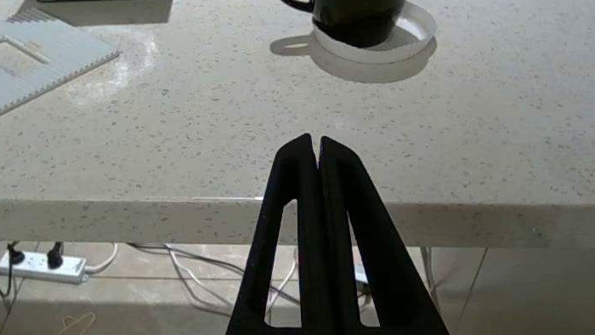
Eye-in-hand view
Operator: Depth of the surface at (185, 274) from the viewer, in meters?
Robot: around 1.273 meters
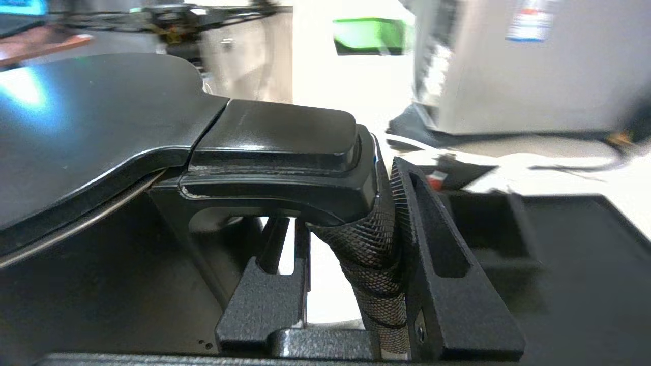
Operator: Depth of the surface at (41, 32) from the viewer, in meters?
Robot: around 1.057 meters
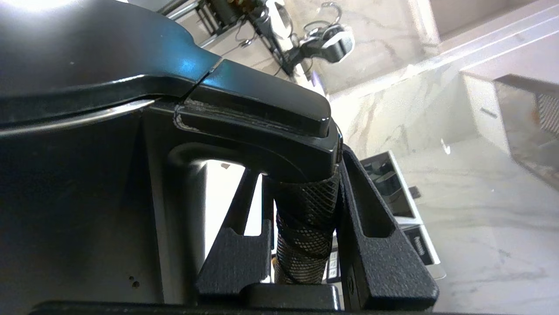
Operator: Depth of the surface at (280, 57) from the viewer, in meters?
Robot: around 1.240 meters
